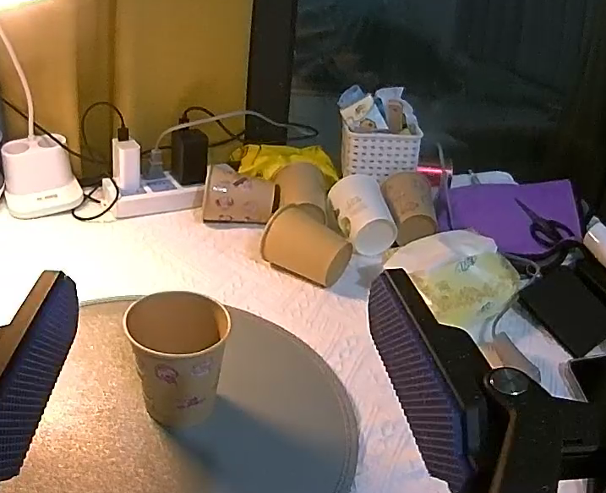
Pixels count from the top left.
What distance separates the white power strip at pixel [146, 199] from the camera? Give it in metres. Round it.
About 0.64m.
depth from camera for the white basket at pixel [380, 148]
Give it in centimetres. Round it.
65cm.
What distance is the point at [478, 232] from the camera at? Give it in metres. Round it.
The depth is 0.61m.
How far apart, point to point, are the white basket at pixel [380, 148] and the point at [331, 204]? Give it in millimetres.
Roughly 97mm.
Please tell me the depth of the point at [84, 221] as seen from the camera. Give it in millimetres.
Approximately 609mm.
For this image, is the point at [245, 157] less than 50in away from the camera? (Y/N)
Y
